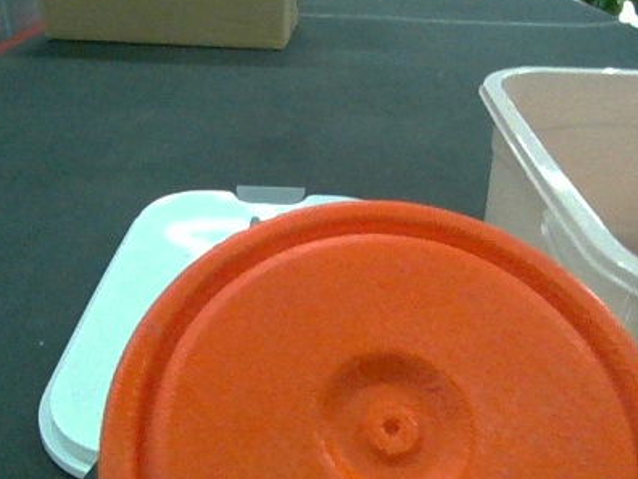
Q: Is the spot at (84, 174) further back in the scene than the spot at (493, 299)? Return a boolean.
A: true
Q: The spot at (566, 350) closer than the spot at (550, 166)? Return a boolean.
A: true
